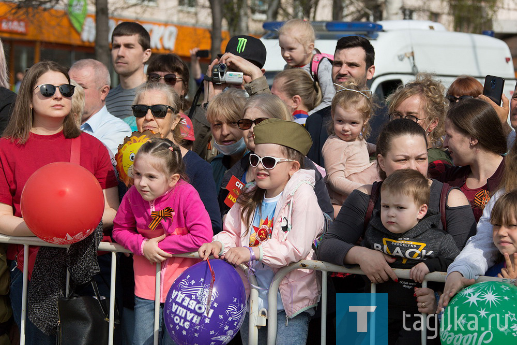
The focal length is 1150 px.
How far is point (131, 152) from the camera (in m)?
7.355
